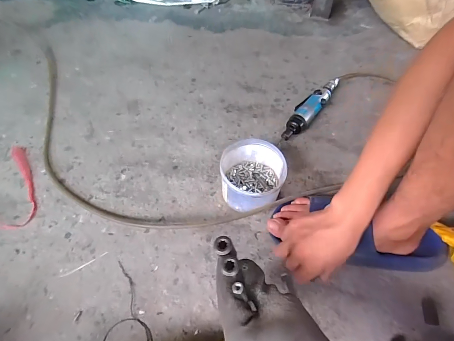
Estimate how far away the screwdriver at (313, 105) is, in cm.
66.0
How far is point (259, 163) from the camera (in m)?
0.485
